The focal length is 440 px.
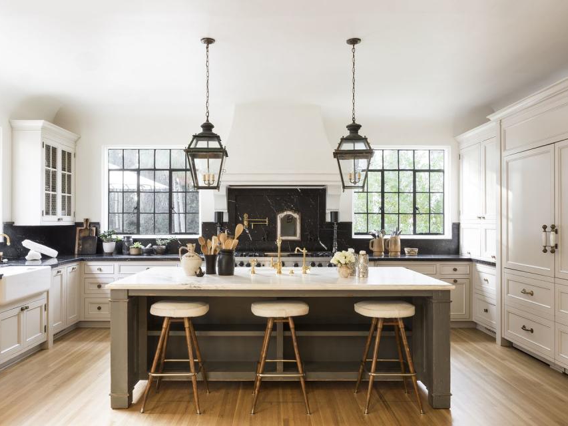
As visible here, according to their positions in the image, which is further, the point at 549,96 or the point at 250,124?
the point at 250,124

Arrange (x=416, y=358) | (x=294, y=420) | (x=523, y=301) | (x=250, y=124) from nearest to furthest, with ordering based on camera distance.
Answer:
(x=294, y=420)
(x=416, y=358)
(x=523, y=301)
(x=250, y=124)

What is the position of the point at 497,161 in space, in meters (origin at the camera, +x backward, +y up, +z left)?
(-4.87, 0.56, -2.32)

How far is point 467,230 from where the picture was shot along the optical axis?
19.7 ft

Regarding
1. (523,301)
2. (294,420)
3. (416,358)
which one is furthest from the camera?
(523,301)

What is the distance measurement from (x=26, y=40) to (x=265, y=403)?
11.7ft

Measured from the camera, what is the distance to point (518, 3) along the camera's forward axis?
3.17 metres

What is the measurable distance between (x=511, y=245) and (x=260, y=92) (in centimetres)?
323

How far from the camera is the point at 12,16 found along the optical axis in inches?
128

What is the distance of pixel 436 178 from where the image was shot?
6.43 meters

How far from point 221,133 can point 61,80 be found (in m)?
2.11

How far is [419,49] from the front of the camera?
4.01 meters

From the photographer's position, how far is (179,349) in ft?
11.7

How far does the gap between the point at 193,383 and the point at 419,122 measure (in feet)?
15.7

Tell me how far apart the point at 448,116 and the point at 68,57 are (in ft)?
15.7

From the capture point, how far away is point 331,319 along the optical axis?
3.66m

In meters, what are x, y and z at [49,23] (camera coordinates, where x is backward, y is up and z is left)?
(-3.39, 1.48, 1.83)

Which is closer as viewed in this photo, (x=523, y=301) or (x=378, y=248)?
(x=523, y=301)

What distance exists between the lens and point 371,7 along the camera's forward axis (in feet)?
10.4

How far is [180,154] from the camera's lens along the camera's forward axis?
6.31m

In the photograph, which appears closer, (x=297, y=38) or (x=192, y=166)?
(x=192, y=166)

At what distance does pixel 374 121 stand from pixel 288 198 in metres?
1.64

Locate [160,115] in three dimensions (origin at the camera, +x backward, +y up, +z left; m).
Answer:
(-6.13, 1.37, 1.74)
